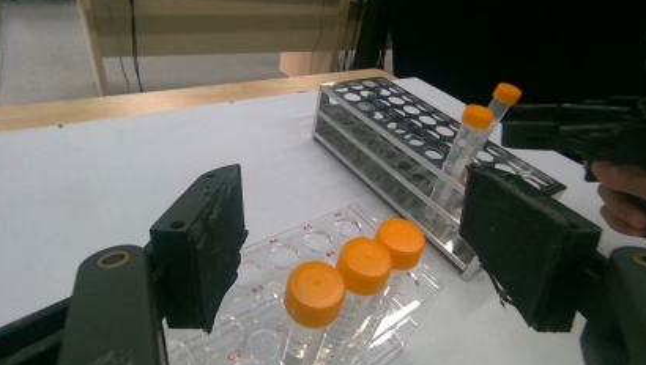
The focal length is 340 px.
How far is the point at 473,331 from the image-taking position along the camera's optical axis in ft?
0.838

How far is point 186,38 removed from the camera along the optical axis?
1494 millimetres

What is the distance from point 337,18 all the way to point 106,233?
1799 millimetres

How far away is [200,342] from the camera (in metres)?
0.147

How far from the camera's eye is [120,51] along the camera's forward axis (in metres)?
1.378

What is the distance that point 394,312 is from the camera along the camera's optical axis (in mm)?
184

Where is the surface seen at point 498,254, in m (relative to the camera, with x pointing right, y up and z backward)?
(0.046, -0.019, -0.090)

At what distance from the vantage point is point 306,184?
360 mm

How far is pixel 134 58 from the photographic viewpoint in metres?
1.440

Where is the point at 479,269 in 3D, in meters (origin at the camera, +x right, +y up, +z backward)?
(0.133, -0.074, -0.290)

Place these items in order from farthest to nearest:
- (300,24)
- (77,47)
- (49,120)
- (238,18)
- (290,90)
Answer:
(77,47)
(300,24)
(238,18)
(290,90)
(49,120)

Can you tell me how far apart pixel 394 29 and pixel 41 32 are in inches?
97.25

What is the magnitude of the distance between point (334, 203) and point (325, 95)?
131 millimetres

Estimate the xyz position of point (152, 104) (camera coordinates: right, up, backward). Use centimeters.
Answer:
(-23.9, 10.9, -47.2)

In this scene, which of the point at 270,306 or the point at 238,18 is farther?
the point at 238,18

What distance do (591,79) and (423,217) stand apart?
0.958m

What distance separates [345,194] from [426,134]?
100 mm

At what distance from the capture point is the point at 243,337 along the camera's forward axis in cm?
15.2

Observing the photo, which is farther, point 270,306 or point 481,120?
point 481,120

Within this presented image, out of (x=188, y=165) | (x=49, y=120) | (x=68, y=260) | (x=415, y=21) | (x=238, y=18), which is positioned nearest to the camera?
(x=68, y=260)

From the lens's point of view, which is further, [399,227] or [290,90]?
[290,90]

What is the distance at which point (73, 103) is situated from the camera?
44.3 centimetres

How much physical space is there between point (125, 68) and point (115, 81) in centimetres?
8.7
